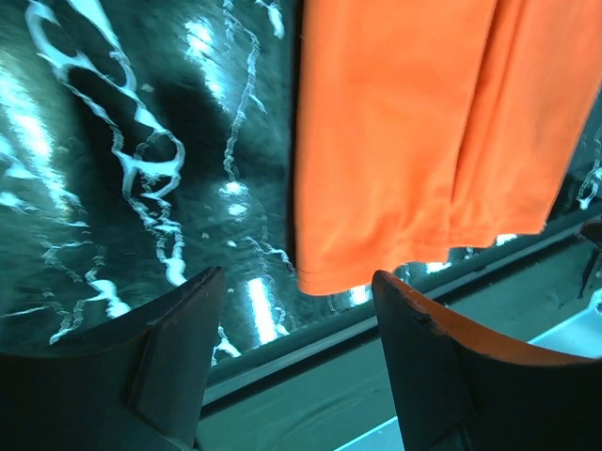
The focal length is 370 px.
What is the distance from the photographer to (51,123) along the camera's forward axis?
0.441 ft

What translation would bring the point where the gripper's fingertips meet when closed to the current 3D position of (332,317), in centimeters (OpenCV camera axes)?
(2.3, 4.2, 10.4)

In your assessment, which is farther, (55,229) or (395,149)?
(395,149)

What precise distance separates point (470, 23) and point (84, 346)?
204mm

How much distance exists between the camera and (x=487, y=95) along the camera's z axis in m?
0.198

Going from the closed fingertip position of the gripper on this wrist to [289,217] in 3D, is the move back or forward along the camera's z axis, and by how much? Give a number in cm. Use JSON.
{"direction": "forward", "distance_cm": 5.0}

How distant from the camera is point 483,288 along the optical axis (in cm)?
32.1

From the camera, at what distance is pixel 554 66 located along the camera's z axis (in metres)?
0.219

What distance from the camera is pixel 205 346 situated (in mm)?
121

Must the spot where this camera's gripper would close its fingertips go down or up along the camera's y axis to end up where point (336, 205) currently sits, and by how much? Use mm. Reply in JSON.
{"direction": "up", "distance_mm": 32}

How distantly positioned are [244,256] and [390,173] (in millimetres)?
92

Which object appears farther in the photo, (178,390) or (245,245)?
(245,245)

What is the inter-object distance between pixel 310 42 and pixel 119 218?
11.2cm

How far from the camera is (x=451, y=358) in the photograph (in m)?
0.074

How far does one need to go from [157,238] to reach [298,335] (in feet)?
0.405

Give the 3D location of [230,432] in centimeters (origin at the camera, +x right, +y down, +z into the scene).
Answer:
(-5.1, 14.6, 26.0)

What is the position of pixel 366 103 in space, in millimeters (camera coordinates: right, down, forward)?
(31, -60, 175)

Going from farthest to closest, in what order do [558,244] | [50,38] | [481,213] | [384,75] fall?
[558,244] > [481,213] > [384,75] > [50,38]

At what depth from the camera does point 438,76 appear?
0.183m

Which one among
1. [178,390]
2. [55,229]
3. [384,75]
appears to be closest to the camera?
[178,390]

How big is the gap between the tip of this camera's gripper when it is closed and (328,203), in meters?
0.055

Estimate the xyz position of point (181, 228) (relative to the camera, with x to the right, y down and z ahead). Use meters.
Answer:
(-0.058, 0.000, 0.175)

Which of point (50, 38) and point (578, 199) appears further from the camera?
point (578, 199)

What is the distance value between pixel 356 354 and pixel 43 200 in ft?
0.748

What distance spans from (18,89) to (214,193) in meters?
0.081

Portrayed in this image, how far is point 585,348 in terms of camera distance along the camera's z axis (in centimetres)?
50.6

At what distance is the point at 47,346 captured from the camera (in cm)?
17.3
